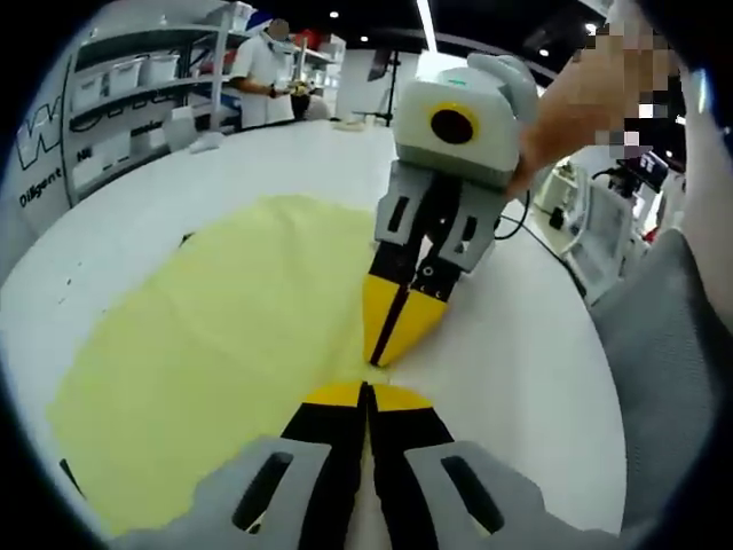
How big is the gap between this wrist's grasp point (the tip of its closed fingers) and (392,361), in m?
0.018

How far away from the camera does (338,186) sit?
13.95 inches

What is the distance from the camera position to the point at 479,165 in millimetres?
117

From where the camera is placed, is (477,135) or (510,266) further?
(510,266)

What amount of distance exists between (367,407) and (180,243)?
0.236m

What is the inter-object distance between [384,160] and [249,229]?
421 millimetres

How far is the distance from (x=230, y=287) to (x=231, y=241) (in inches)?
2.58

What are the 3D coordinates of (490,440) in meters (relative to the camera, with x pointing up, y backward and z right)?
(-0.090, -0.099, 0.065)

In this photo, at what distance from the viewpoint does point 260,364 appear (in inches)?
4.65

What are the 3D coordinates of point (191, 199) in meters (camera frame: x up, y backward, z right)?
(0.111, -0.277, -0.267)

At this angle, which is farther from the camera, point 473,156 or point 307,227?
point 307,227

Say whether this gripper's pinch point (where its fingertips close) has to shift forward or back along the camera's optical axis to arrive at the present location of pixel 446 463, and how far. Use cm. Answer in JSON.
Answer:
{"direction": "back", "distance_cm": 7.3}

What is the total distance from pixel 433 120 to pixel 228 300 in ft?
0.552

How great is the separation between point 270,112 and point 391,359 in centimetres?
150.0

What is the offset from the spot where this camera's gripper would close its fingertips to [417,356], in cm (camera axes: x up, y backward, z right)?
(0.1, -1.6, 3.0)

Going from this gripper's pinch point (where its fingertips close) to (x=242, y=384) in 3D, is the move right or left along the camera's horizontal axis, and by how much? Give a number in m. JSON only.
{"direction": "left", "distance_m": 0.066}

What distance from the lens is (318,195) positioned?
31.4cm

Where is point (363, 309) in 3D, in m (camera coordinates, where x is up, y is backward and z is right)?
(-0.020, -0.136, -0.005)

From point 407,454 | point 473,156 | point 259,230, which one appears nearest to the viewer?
point 407,454

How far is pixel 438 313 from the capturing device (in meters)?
0.126

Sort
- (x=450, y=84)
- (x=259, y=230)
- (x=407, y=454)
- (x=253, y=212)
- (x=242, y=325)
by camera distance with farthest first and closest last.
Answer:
(x=253, y=212)
(x=259, y=230)
(x=242, y=325)
(x=450, y=84)
(x=407, y=454)

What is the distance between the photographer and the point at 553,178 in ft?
9.965

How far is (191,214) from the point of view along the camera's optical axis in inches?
9.50

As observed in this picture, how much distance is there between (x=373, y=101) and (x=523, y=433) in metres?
5.264

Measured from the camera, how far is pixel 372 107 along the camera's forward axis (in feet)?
13.285

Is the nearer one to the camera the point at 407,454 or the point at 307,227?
the point at 407,454

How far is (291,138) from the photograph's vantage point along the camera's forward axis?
2.462 feet
